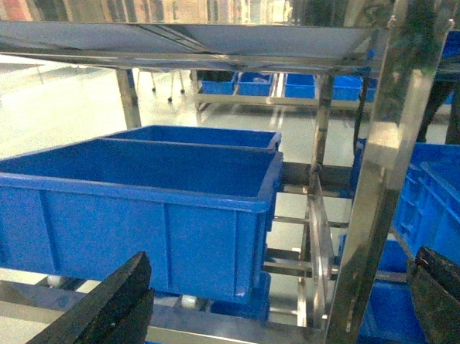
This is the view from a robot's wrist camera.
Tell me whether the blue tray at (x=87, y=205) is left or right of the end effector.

left

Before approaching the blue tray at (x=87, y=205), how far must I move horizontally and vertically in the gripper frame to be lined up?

left: 239 millimeters and down: 167 millimeters

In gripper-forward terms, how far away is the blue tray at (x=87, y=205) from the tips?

293 millimeters

